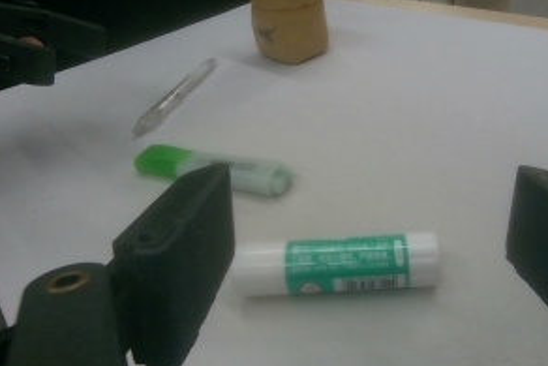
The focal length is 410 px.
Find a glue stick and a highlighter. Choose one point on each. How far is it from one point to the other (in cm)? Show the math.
Glue stick: at (380, 261), depth: about 18.7 cm
Highlighter: at (259, 175), depth: about 26.3 cm
Offset in the image plane: about 7.8 cm
Depth offset = 26.3 - 18.7 = 7.6 cm
Distance = sqrt(offset in the image plane^2 + depth offset^2) = sqrt(7.8^2 + 7.6^2) = 10.9 cm
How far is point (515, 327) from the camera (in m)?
0.180
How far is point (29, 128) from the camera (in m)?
0.376
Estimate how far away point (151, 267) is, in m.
0.069
